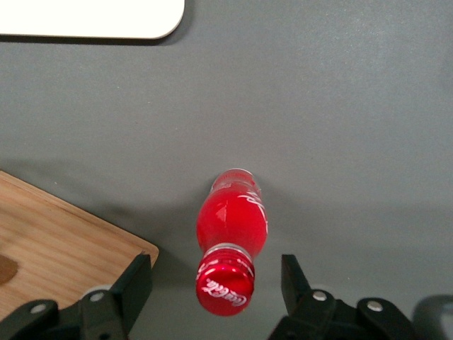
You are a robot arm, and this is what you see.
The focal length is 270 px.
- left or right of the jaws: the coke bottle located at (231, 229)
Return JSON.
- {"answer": "right"}
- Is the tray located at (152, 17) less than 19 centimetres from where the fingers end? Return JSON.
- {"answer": false}
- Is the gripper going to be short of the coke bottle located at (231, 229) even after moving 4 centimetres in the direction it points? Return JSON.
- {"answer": false}
